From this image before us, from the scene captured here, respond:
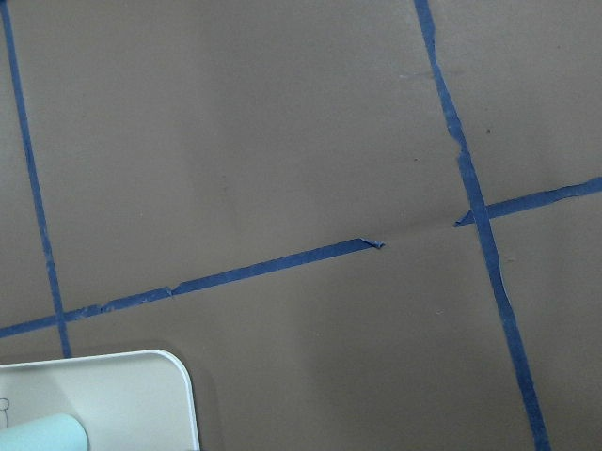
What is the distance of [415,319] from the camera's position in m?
0.330

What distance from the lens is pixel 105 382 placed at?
40.6cm

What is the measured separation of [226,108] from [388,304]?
21.6 cm

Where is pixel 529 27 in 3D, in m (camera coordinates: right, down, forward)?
(0.164, -0.142, 0.313)

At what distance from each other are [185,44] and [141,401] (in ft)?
1.071

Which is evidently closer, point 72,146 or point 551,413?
point 551,413

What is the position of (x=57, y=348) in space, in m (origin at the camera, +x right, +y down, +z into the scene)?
(-0.240, 0.122, 0.426)

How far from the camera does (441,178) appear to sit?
0.327 meters

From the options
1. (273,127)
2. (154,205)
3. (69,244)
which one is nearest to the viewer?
(273,127)

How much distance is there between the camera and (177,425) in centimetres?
38.3

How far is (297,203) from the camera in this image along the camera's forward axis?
0.359 metres

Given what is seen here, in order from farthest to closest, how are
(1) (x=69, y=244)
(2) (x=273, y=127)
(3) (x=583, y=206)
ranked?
1. (1) (x=69, y=244)
2. (2) (x=273, y=127)
3. (3) (x=583, y=206)

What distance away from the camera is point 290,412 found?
357mm

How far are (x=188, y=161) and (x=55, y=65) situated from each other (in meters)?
0.185

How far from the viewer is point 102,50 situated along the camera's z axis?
0.419 metres

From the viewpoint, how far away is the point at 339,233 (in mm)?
349

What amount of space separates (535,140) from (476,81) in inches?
2.39

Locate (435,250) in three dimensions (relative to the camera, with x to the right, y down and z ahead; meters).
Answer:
(0.101, 0.020, 0.327)

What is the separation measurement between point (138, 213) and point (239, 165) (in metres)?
0.109

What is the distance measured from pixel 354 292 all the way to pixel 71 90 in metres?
0.338

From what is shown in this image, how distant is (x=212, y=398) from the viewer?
1.236 ft

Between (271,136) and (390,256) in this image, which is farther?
(271,136)

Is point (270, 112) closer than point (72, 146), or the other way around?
point (270, 112)
